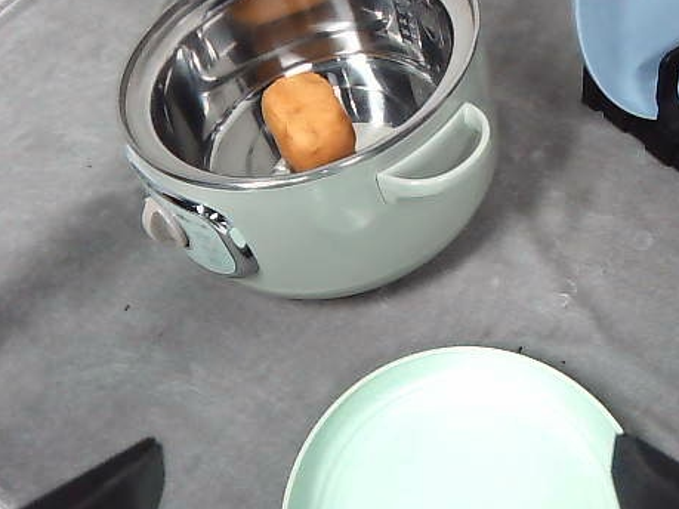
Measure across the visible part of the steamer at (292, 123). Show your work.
Physical size ≈ 21.9 cm
Edges: (127, 146), (487, 97)
Size in pixels = sqrt((487 - 127)^2 + (146 - 97)^2) = 363 px
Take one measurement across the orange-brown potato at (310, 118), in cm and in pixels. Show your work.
Physical size ≈ 5.2 cm
Edges: (272, 136), (340, 104)
Size in pixels = sqrt((340 - 272)^2 + (136 - 104)^2) = 75 px
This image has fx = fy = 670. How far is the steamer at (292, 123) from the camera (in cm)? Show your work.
Depth = focal length * physical size / size in pixels = 670 * 21.9 / 363 = 40.4 cm
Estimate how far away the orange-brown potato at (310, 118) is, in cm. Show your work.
Depth = focal length * physical size / size in pixels = 670 * 5.2 / 75 = 46.5 cm
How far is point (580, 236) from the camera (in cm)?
46.7
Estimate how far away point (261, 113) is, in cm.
50.6
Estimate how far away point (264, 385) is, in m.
0.454
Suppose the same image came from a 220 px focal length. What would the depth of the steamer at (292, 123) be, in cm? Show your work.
Depth = focal length * physical size / size in pixels = 220 * 21.9 / 363 = 13.3 cm
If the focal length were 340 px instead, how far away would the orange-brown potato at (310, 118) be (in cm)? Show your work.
Depth = focal length * physical size / size in pixels = 340 * 5.2 / 75 = 23.6 cm
